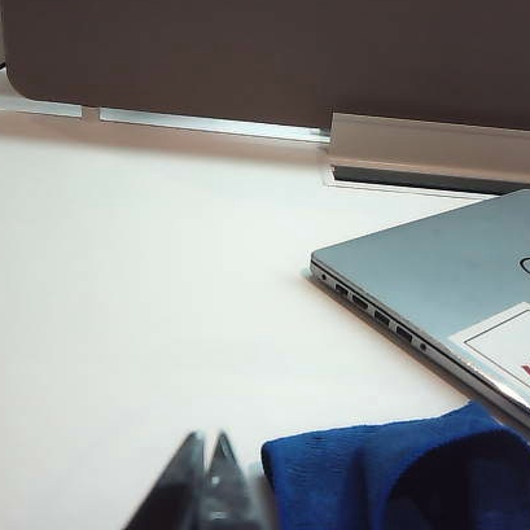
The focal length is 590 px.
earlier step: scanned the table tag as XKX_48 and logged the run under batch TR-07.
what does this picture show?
a closed silver laptop and a blue cloth on a white table, with dark gripper tips at the bottom edge.

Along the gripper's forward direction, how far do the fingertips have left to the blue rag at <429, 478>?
The blue rag at <429, 478> is 0.108 meters ahead.

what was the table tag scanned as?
XKX_48

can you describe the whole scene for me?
a white tabletop has a closed silver laptop on the right and a bunched-up blue cloth at the bottom right. a dark panel runs along the back of the table, and the two dark tips of a gripper poke in from the bottom.

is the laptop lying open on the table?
no, it's closed

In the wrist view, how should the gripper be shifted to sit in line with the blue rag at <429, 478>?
Roughly 0.080 meters right and 0.146 meters down.

